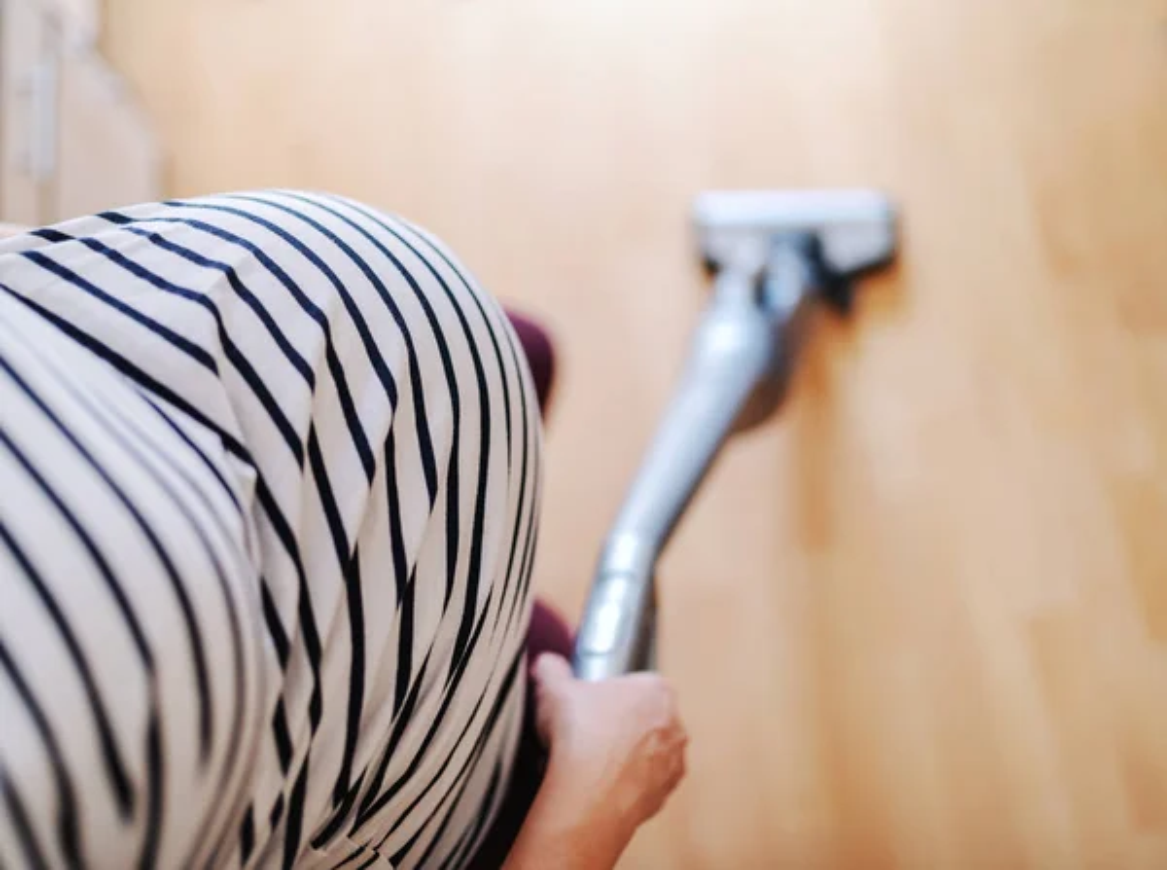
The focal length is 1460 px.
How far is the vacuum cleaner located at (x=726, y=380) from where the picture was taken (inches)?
60.4 in.
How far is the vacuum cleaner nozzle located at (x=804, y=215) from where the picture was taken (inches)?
71.3 in.
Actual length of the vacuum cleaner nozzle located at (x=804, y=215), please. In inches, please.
9.8 in.
